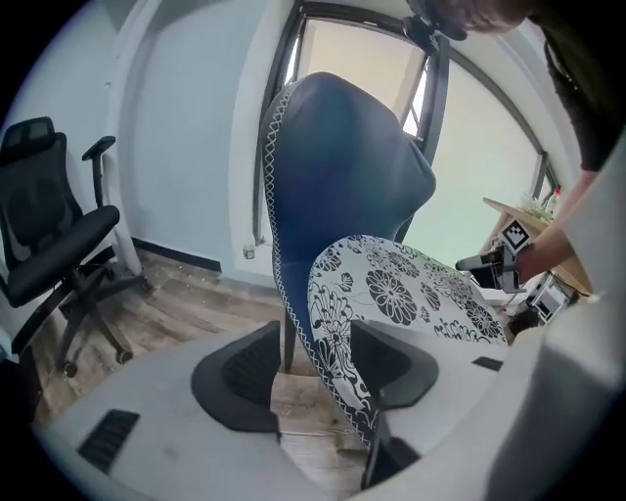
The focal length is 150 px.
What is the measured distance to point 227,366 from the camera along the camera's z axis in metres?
0.052
